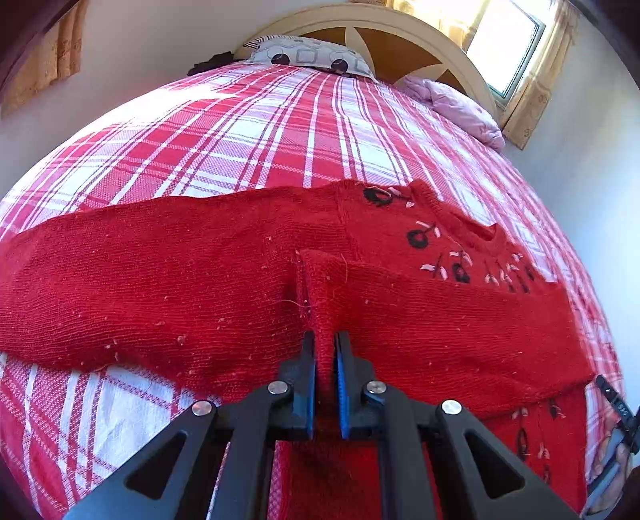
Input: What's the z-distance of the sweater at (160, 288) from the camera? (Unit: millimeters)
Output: It's about 111mm away.
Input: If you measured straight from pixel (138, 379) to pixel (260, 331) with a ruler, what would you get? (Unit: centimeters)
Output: About 7.3cm apart.
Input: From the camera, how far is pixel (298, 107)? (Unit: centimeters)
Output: The depth is 37.1cm.
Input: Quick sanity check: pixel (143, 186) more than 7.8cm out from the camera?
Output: yes
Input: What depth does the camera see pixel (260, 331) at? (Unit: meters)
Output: Roughly 0.113m from the viewpoint.
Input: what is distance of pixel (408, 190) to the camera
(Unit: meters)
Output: Roughly 0.240m.
